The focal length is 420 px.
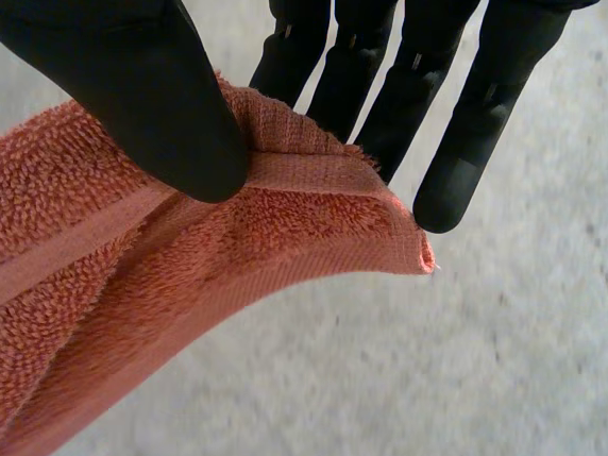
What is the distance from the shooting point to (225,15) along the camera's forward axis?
62.9cm

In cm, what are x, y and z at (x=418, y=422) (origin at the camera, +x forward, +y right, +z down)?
(54.0, 14.7, 25.0)

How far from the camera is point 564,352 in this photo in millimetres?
580

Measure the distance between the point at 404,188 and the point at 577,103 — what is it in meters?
0.341

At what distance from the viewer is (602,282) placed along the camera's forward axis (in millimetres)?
608

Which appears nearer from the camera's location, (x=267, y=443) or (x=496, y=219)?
(x=267, y=443)

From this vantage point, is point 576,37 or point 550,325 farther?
point 576,37

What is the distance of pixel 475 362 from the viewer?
0.564 meters

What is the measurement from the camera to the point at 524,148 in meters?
0.641

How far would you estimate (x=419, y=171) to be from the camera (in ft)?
2.020

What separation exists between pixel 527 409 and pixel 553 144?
398 millimetres

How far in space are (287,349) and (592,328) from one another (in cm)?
43.6

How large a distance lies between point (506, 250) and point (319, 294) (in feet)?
0.928

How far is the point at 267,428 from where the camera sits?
1.700ft

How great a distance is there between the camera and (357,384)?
0.542m

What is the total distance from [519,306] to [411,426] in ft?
0.738

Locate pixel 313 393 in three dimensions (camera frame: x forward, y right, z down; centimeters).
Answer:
(53.3, 1.2, 20.9)

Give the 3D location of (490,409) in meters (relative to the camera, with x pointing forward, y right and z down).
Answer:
(0.553, 0.247, 0.240)

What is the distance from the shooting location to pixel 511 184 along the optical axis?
62.6cm

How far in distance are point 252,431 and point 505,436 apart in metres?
0.329

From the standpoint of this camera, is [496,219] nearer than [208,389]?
No
